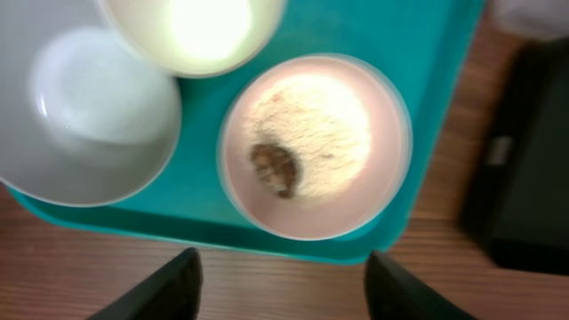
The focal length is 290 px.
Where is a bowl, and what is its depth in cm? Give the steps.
Pixel: (321, 220)
Edges: (314, 55), (314, 239)
Size in pixels = 239 - 55 = 184 px
Real size ≈ 14.1 cm
Distance from the camera = focal length * real size / size in pixels = 290 * 14.1 / 184 = 22.2 cm
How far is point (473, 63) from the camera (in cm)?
23.9
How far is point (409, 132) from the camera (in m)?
0.240
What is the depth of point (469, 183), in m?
0.268
